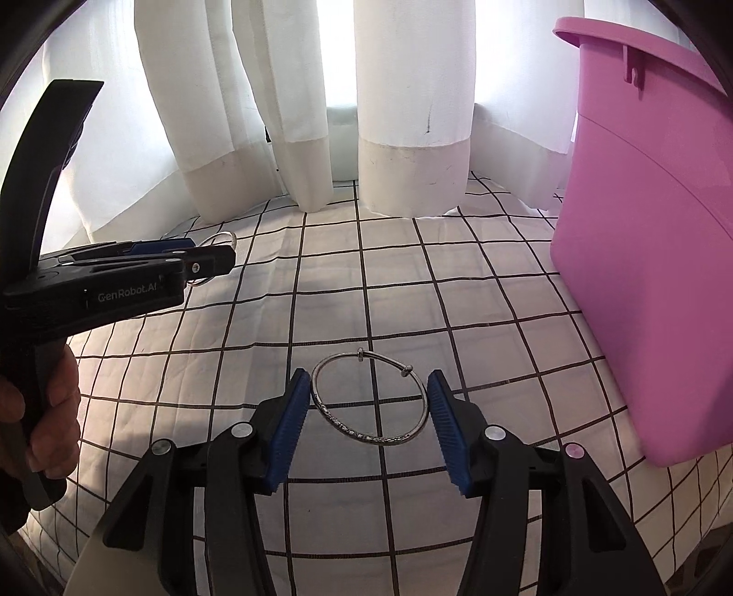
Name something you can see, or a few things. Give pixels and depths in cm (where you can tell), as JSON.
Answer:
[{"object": "checked cloth", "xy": [412, 284], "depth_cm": 18.5}, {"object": "pink plastic bin", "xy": [642, 275]}]

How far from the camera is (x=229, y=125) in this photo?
193mm

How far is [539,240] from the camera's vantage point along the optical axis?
208 millimetres

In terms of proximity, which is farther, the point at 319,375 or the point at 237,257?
the point at 237,257

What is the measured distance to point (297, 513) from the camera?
0.340 feet

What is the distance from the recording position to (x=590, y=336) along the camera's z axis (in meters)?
0.147

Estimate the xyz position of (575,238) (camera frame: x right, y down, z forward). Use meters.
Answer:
(0.144, -0.052, 0.150)

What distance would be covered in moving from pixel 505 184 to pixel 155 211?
38.2 centimetres

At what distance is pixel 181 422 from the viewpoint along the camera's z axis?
0.433ft

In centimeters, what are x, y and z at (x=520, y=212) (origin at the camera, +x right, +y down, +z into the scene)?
(15.1, -9.9, 23.4)

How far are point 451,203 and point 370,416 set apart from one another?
190mm

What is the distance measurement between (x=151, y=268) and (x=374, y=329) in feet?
0.400

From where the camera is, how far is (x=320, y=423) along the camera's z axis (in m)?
0.132

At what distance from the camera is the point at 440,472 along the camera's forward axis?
4.45 inches

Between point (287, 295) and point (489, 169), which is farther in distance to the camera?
point (489, 169)

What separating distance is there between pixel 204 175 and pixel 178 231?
86 mm

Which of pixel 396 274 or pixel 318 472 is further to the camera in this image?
pixel 396 274

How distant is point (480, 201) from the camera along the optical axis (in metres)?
0.244
